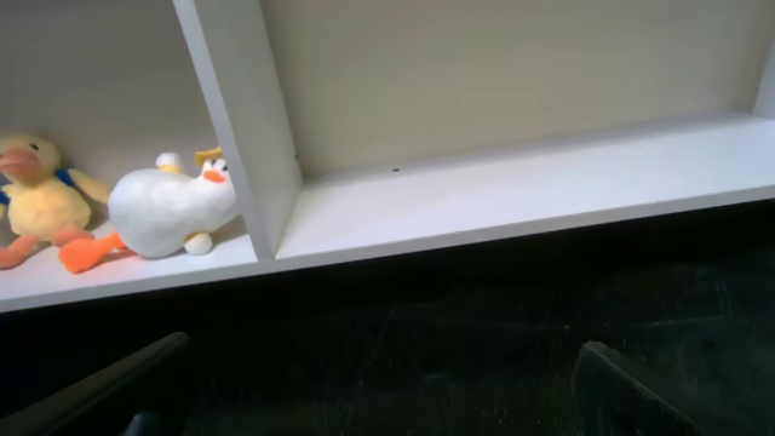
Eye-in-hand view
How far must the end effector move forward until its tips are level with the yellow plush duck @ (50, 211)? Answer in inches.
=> 10.7 in more.
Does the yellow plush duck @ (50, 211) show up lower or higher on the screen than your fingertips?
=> The yellow plush duck @ (50, 211) is higher in the camera image.
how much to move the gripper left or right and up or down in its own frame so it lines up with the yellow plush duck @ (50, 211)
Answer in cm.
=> You'd move 34.1 cm to the left and 10.4 cm down.
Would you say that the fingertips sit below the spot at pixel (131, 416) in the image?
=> No.
